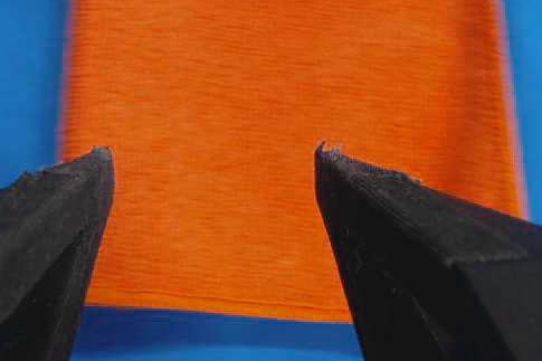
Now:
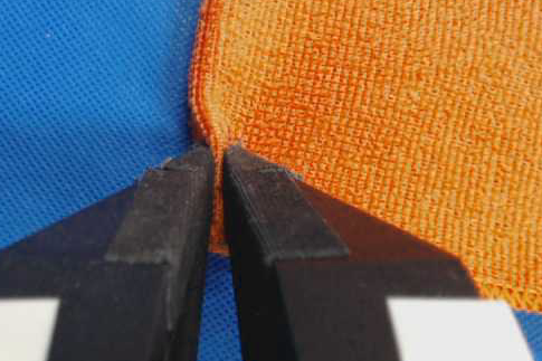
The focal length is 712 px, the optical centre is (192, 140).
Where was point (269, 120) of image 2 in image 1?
hidden
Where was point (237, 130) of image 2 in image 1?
hidden
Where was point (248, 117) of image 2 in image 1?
hidden
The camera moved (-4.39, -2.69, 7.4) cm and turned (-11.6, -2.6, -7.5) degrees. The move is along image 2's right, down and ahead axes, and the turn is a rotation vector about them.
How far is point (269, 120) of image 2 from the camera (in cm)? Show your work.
Match in image 1: hidden, so can't triangulate
Depth ≈ 16.9 cm
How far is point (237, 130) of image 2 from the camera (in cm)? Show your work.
Match in image 1: hidden, so can't triangulate
Depth ≈ 16.8 cm
